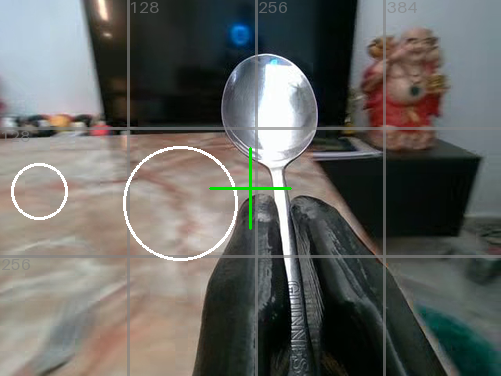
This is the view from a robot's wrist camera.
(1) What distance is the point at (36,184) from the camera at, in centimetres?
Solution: 47.7
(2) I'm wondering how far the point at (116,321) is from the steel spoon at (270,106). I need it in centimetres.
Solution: 18.7
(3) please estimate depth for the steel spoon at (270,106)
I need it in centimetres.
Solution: 13.2
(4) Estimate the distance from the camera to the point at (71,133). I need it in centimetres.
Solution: 125.8
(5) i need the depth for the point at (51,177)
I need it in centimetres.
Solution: 50.1
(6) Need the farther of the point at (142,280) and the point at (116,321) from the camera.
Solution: point at (142,280)
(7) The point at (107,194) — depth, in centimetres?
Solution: 43.4
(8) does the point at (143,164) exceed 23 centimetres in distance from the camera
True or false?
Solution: True.
